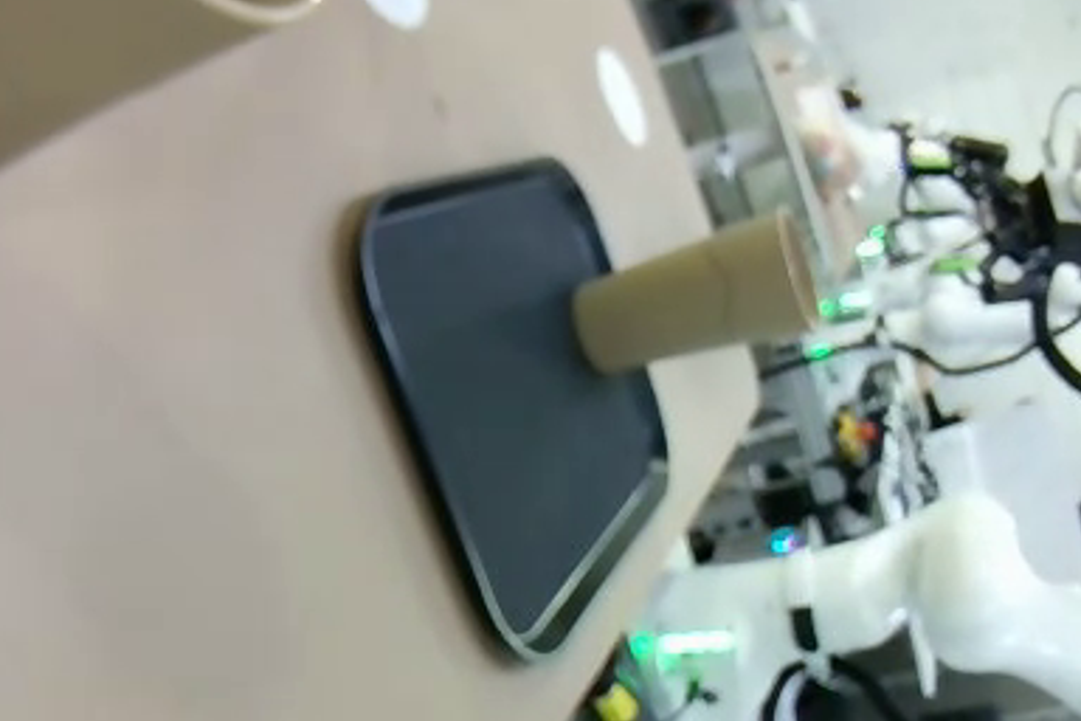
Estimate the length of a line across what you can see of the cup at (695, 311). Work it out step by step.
True size ≈ 6.9 cm
Edge pixels: (684, 248), (703, 350)
Size in pixels = √((703 - 684)² + (350 - 248)²) = 104 px
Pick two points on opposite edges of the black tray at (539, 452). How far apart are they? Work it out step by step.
True size ≈ 26.2 cm
Edge pixels: (450, 180), (592, 598)
Size in pixels = √((592 - 450)² + (598 - 180)²) = 441 px
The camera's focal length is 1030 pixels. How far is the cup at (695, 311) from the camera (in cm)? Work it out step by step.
Depth = focal length × true size / size in pixels = 1030 × 6.9 / 104 = 68.3 cm
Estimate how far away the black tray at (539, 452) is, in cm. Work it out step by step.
Depth = focal length × true size / size in pixels = 1030 × 26.2 / 441 = 61.2 cm
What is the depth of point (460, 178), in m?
0.573
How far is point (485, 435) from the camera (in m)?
0.562
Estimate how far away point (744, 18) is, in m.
4.450
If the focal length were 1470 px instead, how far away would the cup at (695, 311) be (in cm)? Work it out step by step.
Depth = focal length × true size / size in pixels = 1470 × 6.9 / 104 = 97.5 cm
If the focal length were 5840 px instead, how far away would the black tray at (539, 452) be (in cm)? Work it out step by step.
Depth = focal length × true size / size in pixels = 5840 × 26.2 / 441 = 347.0 cm
